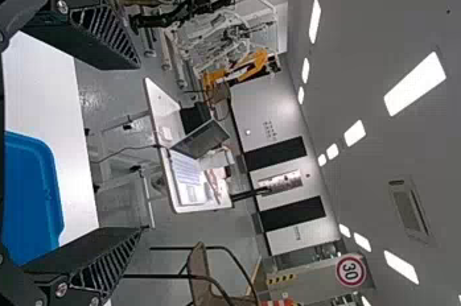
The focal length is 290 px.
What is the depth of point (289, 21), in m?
7.518
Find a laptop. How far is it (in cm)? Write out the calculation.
Pixel: (204, 139)
Opposite edges: (183, 205), (205, 122)
Size in the image = sqrt((205 - 183)^2 + (205 - 122)^2) = 86 px
Real size ≈ 35.8 cm
Depth = focal length * real size / size in the image = 290 * 35.8 / 86 = 120.7 cm
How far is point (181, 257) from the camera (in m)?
2.780
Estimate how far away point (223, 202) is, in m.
1.972
